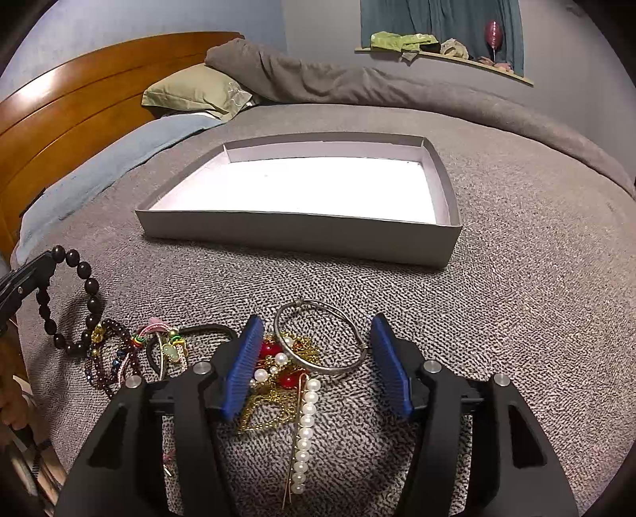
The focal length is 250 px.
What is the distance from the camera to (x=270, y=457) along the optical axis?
3.22 inches

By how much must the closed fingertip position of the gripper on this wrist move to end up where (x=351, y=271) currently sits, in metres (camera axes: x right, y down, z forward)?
(0.022, -0.030, 0.030)

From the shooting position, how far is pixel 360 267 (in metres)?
0.161

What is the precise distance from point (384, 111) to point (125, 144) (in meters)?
0.787

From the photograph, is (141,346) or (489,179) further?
(489,179)

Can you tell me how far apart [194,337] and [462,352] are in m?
0.149

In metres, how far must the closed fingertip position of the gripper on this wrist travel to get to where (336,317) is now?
0.012

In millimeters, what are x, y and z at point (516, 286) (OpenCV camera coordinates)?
(139, 17, 127)

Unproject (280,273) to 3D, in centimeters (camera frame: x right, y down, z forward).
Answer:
(-2.3, 0.8, 16.4)

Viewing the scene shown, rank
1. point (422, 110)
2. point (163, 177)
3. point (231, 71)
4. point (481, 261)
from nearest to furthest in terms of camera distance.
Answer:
point (481, 261)
point (163, 177)
point (422, 110)
point (231, 71)

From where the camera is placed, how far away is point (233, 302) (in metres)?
0.147

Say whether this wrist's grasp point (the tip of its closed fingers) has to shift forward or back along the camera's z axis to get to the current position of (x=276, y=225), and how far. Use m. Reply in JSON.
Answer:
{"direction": "forward", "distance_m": 0.032}

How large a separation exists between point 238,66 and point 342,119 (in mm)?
624

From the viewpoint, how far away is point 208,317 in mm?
139

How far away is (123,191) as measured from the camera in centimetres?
36.3

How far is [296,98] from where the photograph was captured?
0.780 m

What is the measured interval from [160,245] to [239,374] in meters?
0.191

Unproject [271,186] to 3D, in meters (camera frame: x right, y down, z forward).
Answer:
(-0.050, -0.084, 0.265)

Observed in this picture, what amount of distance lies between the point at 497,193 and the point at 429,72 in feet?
6.940

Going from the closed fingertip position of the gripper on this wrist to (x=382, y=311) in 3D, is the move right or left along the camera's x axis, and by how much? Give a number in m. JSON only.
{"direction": "right", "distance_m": 0.037}

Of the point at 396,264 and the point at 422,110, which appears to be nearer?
the point at 396,264

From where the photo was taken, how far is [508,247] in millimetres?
154

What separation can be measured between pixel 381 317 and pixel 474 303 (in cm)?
6.6

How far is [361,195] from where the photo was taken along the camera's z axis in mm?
229

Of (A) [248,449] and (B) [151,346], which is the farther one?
(B) [151,346]

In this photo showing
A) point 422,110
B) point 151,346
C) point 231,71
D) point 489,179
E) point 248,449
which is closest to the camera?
point 248,449

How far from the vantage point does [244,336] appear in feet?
0.322
